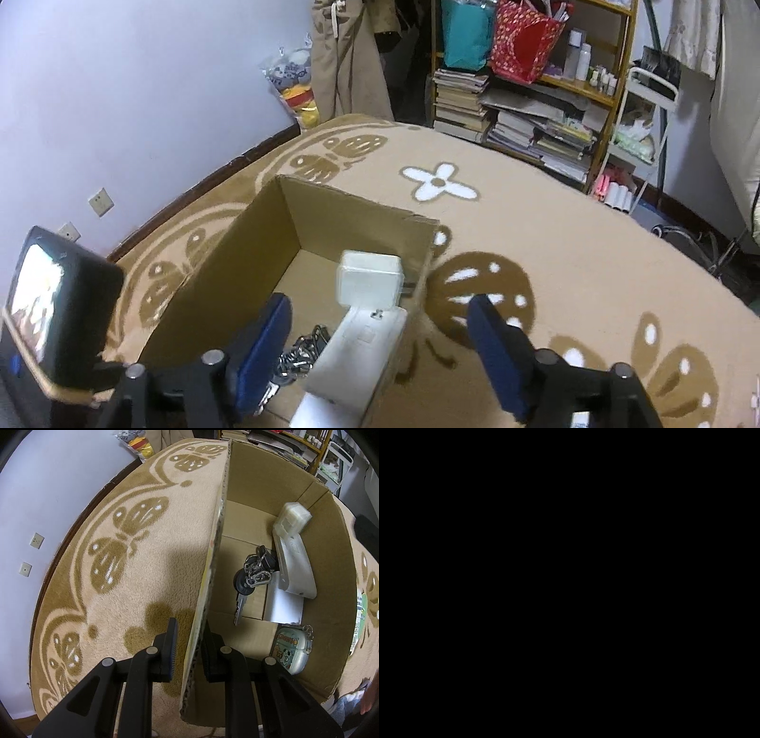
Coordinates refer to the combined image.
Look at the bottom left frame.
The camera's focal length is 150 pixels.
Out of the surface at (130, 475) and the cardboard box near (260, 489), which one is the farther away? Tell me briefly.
It would be the surface at (130, 475).
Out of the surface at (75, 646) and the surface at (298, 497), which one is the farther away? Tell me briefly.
It would be the surface at (75, 646).
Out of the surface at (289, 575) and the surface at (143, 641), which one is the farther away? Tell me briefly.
It would be the surface at (143, 641).
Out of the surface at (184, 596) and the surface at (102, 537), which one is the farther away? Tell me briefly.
It would be the surface at (102, 537).
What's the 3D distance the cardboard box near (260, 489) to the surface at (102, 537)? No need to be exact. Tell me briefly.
roughly 27 cm
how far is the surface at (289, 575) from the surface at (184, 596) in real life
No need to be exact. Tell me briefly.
Roughly 13 cm in a straight line.
